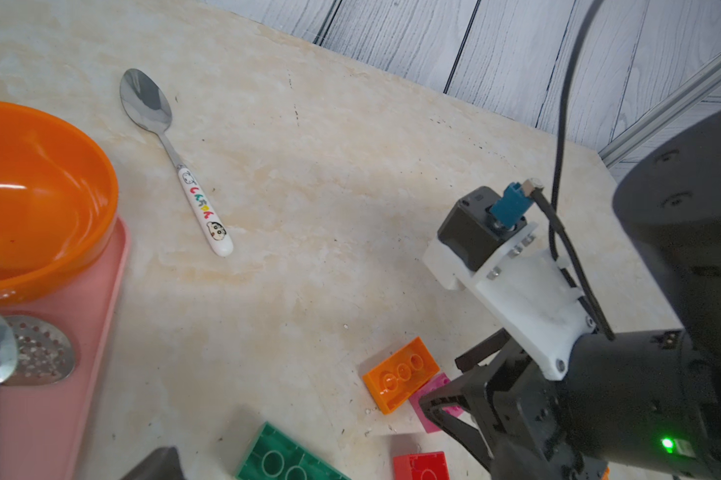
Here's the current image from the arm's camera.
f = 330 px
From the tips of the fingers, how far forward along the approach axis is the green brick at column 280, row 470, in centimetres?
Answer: About 6.0 centimetres, forward only.
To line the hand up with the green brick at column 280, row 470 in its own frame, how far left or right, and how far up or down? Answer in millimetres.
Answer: You'd move 29 millimetres left and 95 millimetres down.
